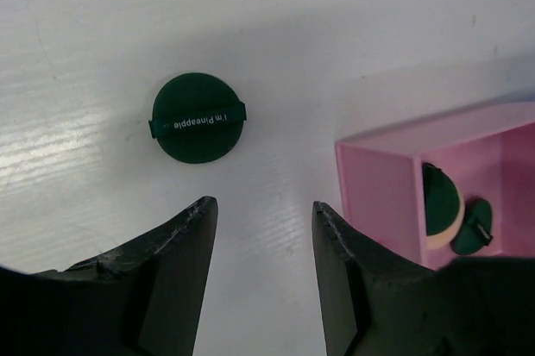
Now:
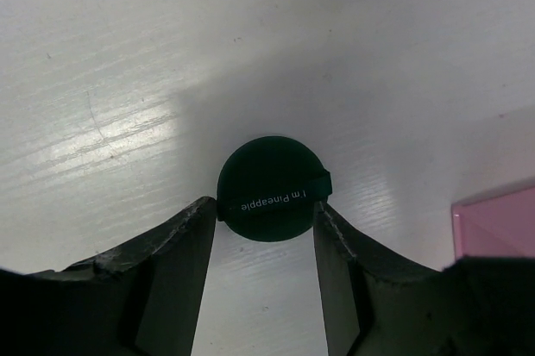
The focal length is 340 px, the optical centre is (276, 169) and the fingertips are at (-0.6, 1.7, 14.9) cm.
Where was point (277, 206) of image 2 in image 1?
[203, 126]
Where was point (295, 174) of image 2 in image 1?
[217, 102]
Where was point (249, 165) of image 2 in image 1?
[181, 92]
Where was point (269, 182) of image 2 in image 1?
[197, 106]
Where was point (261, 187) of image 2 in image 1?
[190, 109]
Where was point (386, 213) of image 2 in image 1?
[286, 148]
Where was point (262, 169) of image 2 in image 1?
[191, 95]
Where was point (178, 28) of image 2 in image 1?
out of view
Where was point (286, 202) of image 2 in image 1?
[211, 124]
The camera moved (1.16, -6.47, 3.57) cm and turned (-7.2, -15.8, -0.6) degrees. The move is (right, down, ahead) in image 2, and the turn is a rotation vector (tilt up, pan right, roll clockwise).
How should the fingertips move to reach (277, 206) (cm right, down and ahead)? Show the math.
Same point in image 1: (203, 126)
Lens distortion: small
Without the rotation = (203, 126) rotated by (7.2, 15.8, 0.6) degrees = (298, 82)
Parallax in y = 82 - 206 = -124 px
Pixels from centre = 82 - 169 = -87 px
Depth = (focal length × move down - pixels from centre × move ahead) / parallax = (340 × (-6.47) - (-87) × 3.57) / (-124) = (-2199.8 - (-310.59)) / (-124) = -1889.21 / (-124) = 15.2 cm
Right of the camera = (x - centre x) × depth / focal length = (277 - 276) × 15.2 / 340 = 0.0 cm
Down from the camera = (y - centre y) × depth / focal length = (206 - 169) × 15.2 / 340 = 1.7 cm
Offset = (right, down, depth) - fingertips = (0.0, 1.7, 15.2) - (-0.6, 1.7, 14.9) = (0.6, 0.0, 0.3) cm
Between the fingers? yes
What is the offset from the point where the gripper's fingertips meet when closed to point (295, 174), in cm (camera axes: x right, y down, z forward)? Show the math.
Same point in image 1: (217, 102)
Lens distortion: small
Without the rotation = (217, 102) rotated by (7.2, 15.8, 0.6) degrees = (312, 57)
Parallax in y = 57 - 174 = -117 px
Pixels from centre = 57 - 169 = -112 px
Depth = (focal length × move down - pixels from centre × move ahead) / parallax = (340 × (-6.47) - (-112) × 3.57) / (-117) = (-2199.8 - (-399.84)) / (-117) = -1799.96 / (-117) = 15.4 cm
Right of the camera = (x - centre x) × depth / focal length = (295 - 276) × 15.4 / 340 = 0.9 cm
Down from the camera = (y - centre y) × depth / focal length = (174 - 169) × 15.4 / 340 = 0.2 cm
Offset = (right, down, depth) - fingertips = (0.9, 0.2, 15.4) - (-0.6, 1.7, 14.9) = (1.5, -1.5, 0.5) cm
Between the fingers? maybe
